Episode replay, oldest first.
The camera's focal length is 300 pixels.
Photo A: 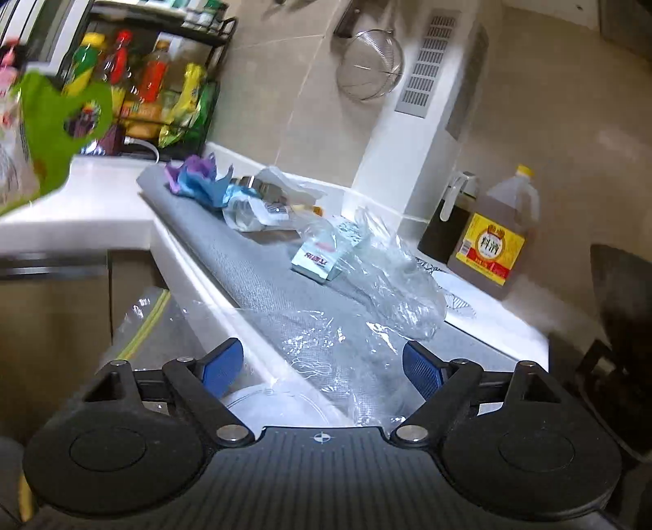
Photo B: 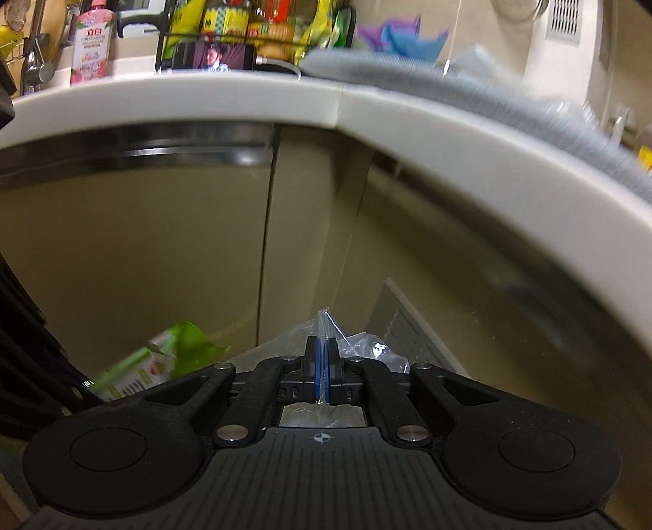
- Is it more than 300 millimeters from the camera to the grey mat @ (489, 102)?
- No.
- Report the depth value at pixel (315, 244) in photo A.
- Estimated at 305 millimeters.
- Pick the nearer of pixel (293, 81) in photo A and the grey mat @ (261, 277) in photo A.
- It looks like the grey mat @ (261, 277) in photo A is nearer.
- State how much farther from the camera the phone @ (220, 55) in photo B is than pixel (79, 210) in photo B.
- About 260 millimeters further away.
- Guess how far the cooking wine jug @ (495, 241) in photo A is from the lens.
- I'd estimate 500 millimeters.
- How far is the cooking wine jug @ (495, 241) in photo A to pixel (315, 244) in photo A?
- It's about 381 millimeters.
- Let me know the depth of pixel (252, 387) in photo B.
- Roughly 77 millimeters.
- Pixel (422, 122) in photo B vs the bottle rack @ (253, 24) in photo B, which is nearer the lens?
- Should be pixel (422, 122) in photo B.
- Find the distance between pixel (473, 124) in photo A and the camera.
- Roughly 606 millimeters from the viewpoint.
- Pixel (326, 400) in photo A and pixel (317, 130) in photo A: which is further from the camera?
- The more distant is pixel (317, 130) in photo A.
